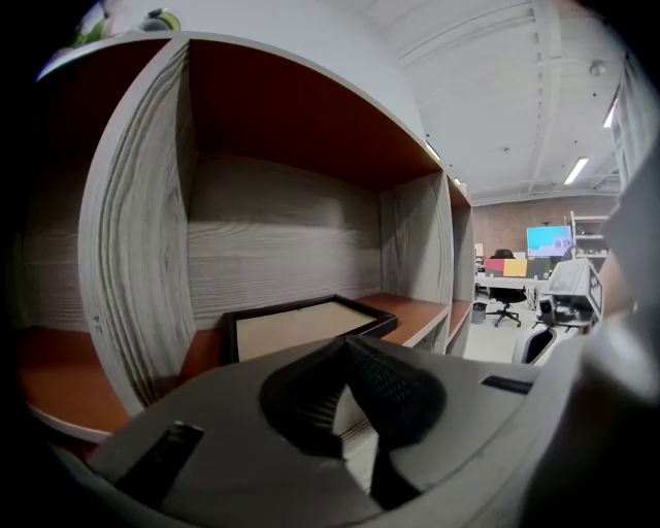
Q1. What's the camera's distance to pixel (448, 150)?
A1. That's 202.3 cm.

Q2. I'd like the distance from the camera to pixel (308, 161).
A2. Roughly 17.5 cm.

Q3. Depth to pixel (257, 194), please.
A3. Somewhere near 16.1 cm.

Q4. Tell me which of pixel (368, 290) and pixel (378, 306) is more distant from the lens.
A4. Pixel (368, 290) is the farther one.

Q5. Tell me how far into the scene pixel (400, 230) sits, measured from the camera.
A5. It's about 25.7 cm away.

